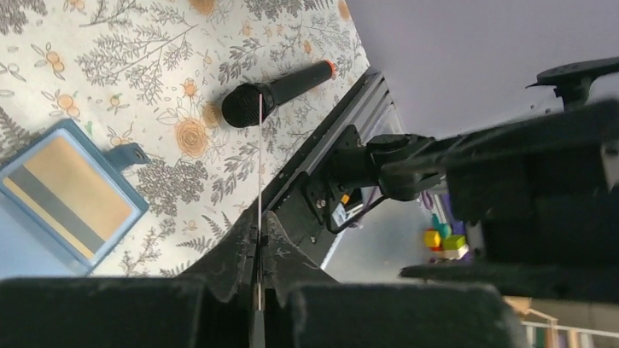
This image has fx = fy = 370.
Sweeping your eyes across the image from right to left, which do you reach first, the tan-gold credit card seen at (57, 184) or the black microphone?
the black microphone
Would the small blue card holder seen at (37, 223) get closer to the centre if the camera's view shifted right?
no
